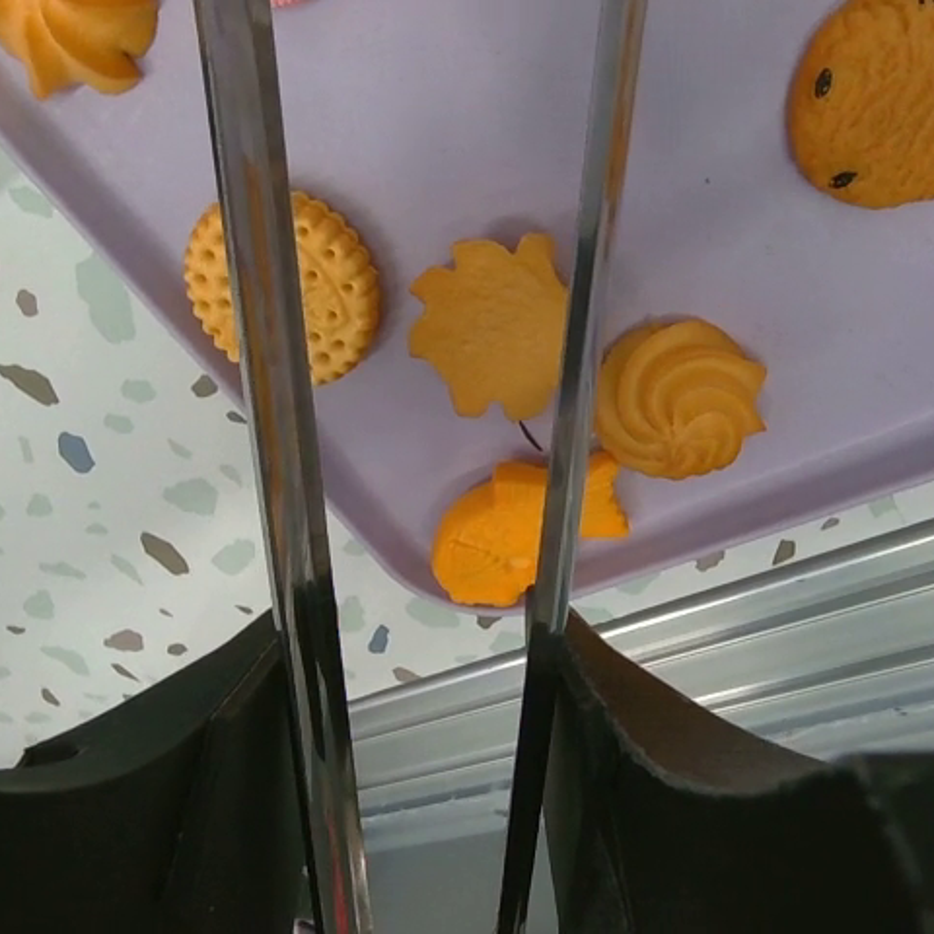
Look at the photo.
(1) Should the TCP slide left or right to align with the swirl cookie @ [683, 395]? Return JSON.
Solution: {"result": "right"}
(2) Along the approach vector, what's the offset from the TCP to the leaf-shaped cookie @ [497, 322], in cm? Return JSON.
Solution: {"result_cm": 5.7}
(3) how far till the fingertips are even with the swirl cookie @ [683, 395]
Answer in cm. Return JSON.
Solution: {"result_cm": 4.6}
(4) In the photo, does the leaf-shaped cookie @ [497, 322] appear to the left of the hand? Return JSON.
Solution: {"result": false}
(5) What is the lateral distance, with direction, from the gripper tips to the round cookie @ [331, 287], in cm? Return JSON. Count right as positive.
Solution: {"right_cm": -2.3}
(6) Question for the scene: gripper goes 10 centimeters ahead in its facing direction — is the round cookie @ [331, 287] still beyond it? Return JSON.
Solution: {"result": false}
